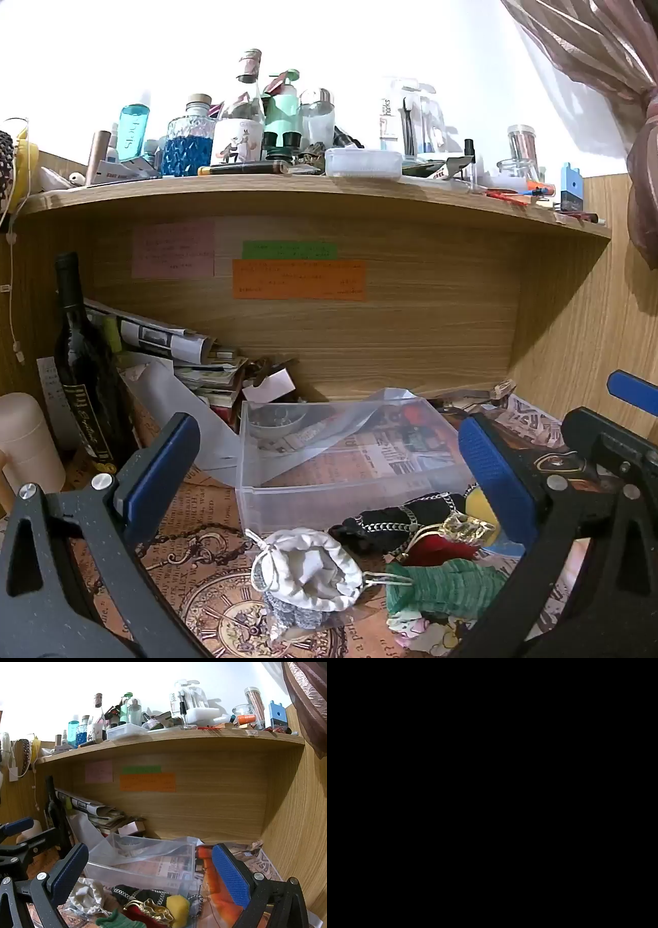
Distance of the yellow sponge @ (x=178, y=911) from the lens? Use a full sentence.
The image puts the yellow sponge @ (x=178, y=911) at a depth of 6.7 inches.
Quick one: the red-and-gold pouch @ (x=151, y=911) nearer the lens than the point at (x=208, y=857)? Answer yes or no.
Yes
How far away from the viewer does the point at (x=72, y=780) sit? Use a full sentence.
The camera is separated from the point at (x=72, y=780) by 21.3 inches.
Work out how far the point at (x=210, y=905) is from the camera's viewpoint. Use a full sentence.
By my estimate, the point at (x=210, y=905) is 8.7 inches from the camera.
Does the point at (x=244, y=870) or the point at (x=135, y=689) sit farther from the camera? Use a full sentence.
When the point at (x=244, y=870) and the point at (x=135, y=689) are compared by camera distance, the farther is the point at (x=135, y=689).
